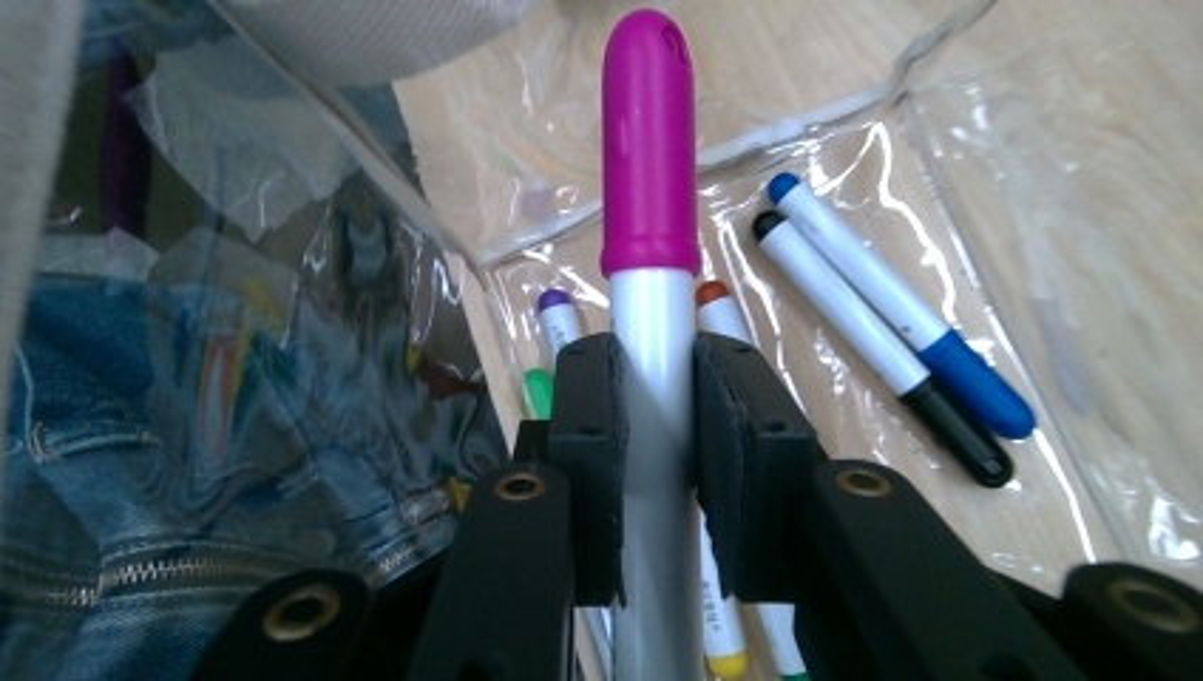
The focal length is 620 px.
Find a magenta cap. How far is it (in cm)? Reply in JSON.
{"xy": [651, 140], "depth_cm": 11.1}
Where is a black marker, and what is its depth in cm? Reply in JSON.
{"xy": [880, 347], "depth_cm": 23.4}
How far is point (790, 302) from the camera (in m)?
0.256
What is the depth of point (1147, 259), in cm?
24.0
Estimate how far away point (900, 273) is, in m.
0.252
